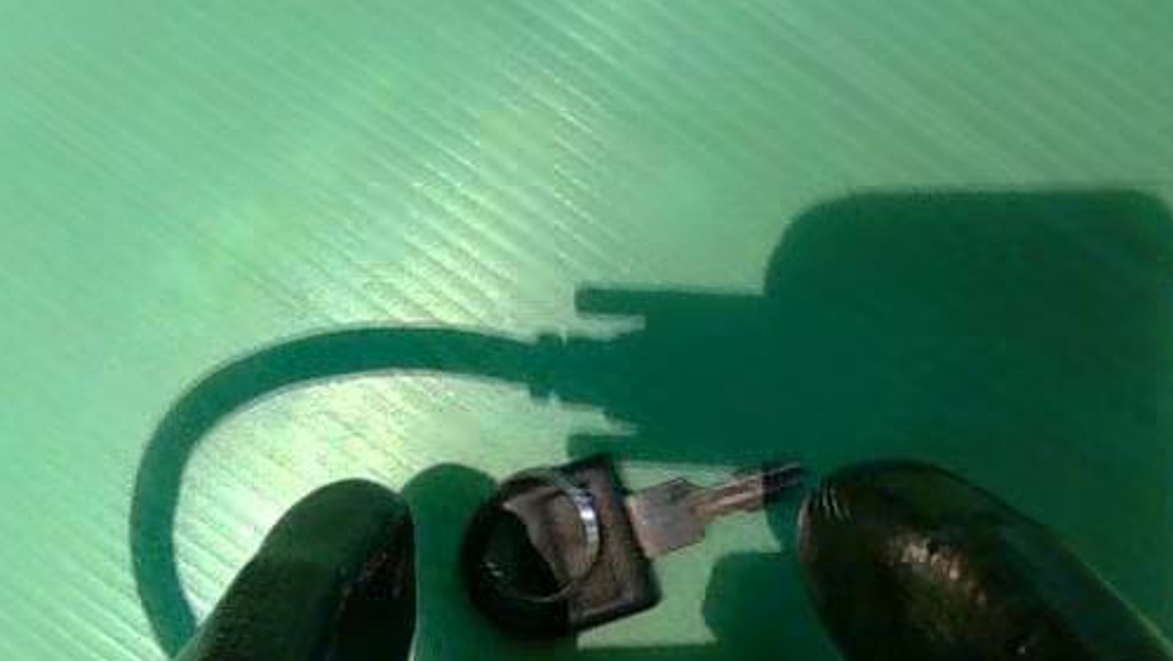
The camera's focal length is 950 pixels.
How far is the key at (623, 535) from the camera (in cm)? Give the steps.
Real size ≈ 4.0 cm
Endpoints: (464, 573), (773, 501)
Size in pixels = √((773 - 464)² + (573 - 501)²) = 317 px
Depth = focal length × real size / size in pixels = 950 × 4.0 / 317 = 12.0 cm
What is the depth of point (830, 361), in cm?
11.8
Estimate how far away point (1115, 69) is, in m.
0.116
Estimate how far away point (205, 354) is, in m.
0.124
